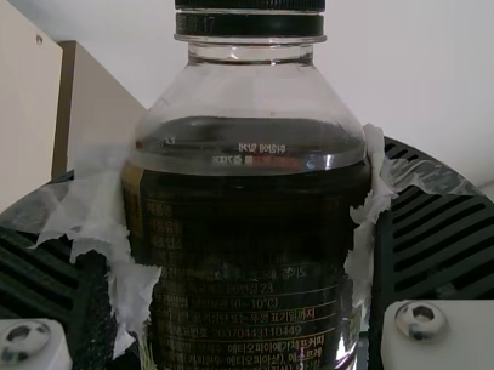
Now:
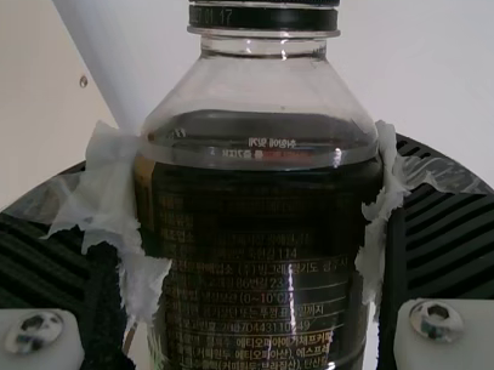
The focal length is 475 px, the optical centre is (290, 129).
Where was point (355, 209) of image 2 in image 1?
on the gripper
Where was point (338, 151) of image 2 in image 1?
moved
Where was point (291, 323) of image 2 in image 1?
moved
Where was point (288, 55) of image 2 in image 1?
moved
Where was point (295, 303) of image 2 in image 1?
moved
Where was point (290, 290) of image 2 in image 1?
moved
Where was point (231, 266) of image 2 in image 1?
moved
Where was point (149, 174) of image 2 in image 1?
on the gripper
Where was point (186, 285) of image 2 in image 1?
on the gripper
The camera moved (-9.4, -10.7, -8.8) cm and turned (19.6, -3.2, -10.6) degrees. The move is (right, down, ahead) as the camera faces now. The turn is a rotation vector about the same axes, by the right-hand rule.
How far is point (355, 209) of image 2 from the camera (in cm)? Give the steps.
In image 1: it moves with the camera, so can't triangulate
Estimated depth ≈ 9.7 cm
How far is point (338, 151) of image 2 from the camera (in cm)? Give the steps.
In image 1: it moved, so can't triangulate
Estimated depth ≈ 9.7 cm
